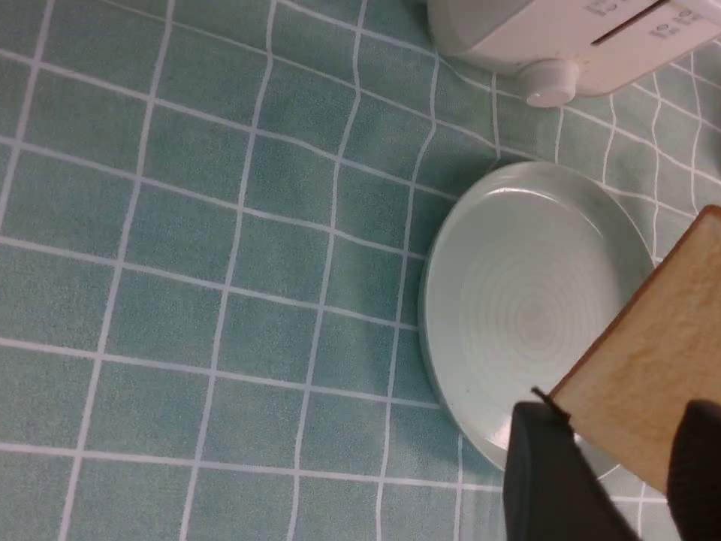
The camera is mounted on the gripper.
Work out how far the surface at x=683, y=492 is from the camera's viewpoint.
11.4 cm
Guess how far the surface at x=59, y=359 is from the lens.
27.3 cm
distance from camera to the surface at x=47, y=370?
27.0 cm
